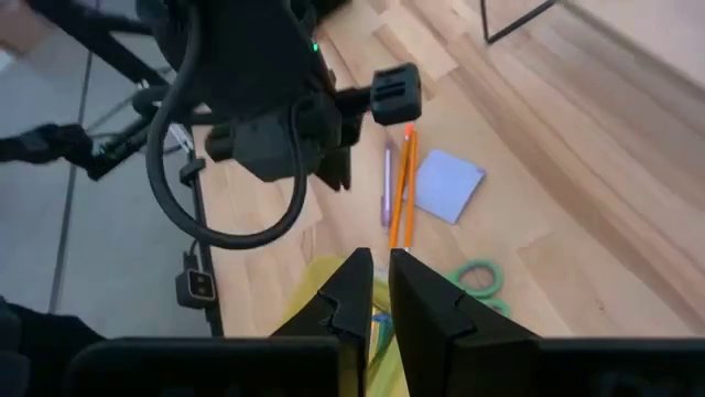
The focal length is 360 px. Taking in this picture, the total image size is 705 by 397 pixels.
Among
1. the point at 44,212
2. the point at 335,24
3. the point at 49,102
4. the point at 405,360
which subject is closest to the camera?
the point at 405,360

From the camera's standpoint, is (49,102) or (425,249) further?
(49,102)

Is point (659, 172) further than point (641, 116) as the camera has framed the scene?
No

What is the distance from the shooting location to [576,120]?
16.14 inches

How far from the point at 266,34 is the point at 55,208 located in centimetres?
314.3

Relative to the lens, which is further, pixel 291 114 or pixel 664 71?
pixel 664 71

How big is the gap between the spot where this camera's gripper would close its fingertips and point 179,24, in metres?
0.14

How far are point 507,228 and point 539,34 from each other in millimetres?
284

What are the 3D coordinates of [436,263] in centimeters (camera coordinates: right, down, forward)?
(9.9, 6.9, 40.7)

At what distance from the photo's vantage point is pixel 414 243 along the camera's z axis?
428 millimetres

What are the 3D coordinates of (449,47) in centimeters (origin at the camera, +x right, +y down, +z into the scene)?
(15.1, -23.2, 53.7)

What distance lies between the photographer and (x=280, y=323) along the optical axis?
0.46 metres

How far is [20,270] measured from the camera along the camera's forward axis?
2.37m

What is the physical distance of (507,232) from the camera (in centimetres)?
38.9

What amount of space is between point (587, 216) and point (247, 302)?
0.42 meters

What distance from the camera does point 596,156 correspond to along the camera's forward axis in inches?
15.13

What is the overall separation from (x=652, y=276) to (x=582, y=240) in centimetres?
6.1

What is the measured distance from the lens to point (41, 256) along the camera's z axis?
7.656 feet

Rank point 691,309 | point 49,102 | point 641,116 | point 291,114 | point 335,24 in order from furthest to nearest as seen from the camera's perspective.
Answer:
point 49,102, point 335,24, point 641,116, point 691,309, point 291,114

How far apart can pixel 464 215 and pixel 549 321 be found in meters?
0.14

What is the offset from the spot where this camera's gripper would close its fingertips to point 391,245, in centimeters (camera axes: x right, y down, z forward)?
(4.0, 3.4, 32.6)

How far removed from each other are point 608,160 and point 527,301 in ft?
0.58

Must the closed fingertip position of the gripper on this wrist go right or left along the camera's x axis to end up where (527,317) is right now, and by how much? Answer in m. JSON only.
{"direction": "right", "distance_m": 0.162}

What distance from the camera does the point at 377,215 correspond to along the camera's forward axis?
0.47 m

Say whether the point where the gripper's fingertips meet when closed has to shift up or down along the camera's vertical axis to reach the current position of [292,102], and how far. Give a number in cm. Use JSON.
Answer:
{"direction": "up", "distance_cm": 7.6}

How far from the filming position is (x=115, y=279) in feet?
6.31

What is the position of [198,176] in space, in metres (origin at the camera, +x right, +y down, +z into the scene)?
(-0.278, -0.046, 0.656)
